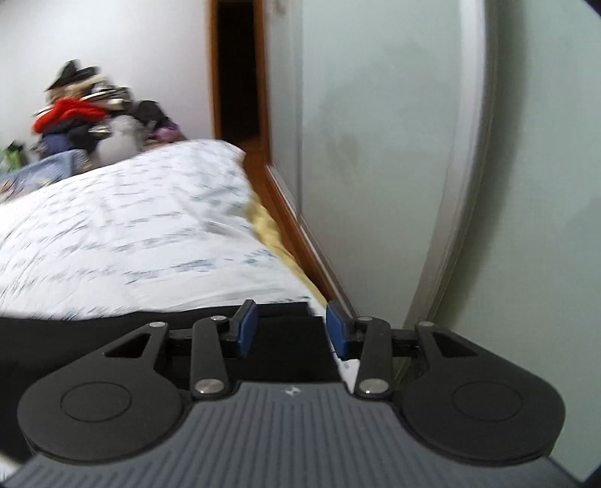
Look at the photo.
How far is point <378, 234> from point <333, 127> (cm)? Tell me briefly. 32 centimeters or so.
Report the point-to-point distance between point <139, 182> and point <138, 168>. I need it in cm. Tell me briefly. roughly 12 centimeters
Estimate depth: point <378, 234>. I need it in cm. Tell me briefly. That's 57 centimeters.
Could you estimate how far point <363, 162> is from the camera (cm)? Tell me briefly. Close to 58 centimeters.
Is point <333, 127> further away from the camera than point <139, 182>? Answer yes or no. yes
